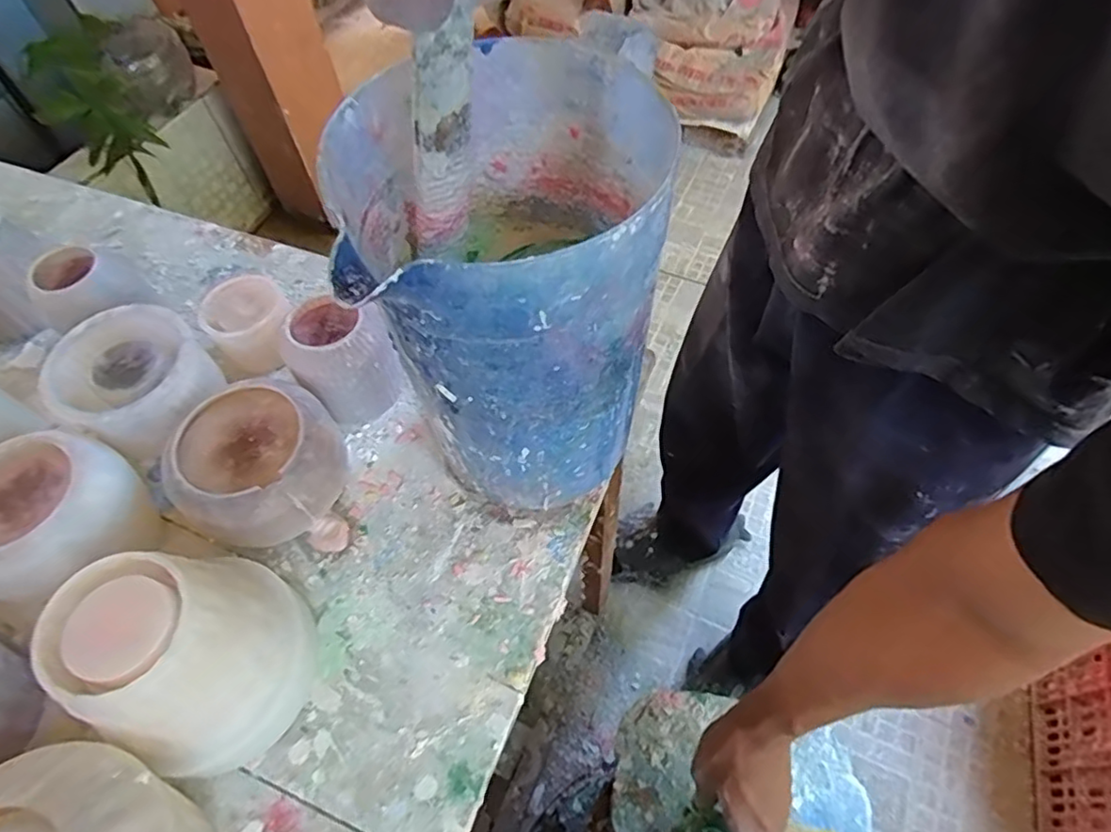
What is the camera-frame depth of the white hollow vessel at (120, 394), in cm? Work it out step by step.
Opposite edges: (177, 313), (69, 426)
Real size parallel to the image plane ≈ 11.5 cm
Size in pixels = √((177 - 69)² + (426 - 313)²) = 156 px
Focal length ≈ 610 px
Depth = focal length · real size / size in pixels = 610 · 11.5 / 156 = 45.0 cm
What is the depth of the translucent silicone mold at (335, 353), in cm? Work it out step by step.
Opposite edges: (315, 297), (365, 424)
Real size parallel to the image plane ≈ 10.3 cm
Size in pixels = √((365 - 315)² + (424 - 297)²) = 136 px
Depth = focal length · real size / size in pixels = 610 · 10.3 / 136 = 46.2 cm
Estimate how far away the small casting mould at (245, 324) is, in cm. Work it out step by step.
Opposite edges: (245, 274), (244, 374)
Real size parallel to the image plane ≈ 8.3 cm
Size in pixels = √((245 - 244)² + (374 - 274)²) = 100 px
Depth = focal length · real size / size in pixels = 610 · 8.3 / 100 = 50.6 cm
